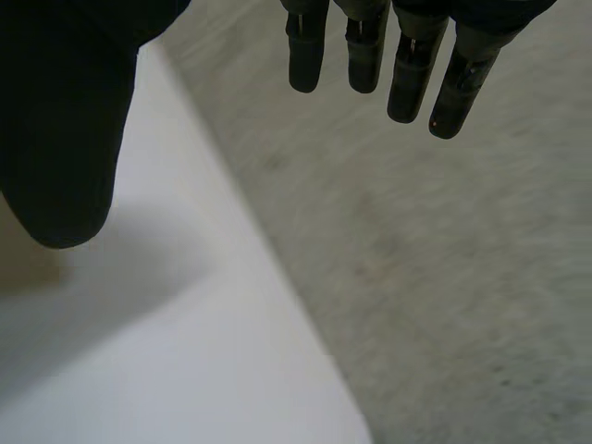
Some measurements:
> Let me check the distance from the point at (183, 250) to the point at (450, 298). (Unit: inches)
14 in
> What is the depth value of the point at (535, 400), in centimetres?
50 cm
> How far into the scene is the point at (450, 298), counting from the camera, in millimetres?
505 mm
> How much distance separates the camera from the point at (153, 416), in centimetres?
29 cm
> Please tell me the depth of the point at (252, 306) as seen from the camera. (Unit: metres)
0.45 m
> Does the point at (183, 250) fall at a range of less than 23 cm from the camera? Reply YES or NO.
NO
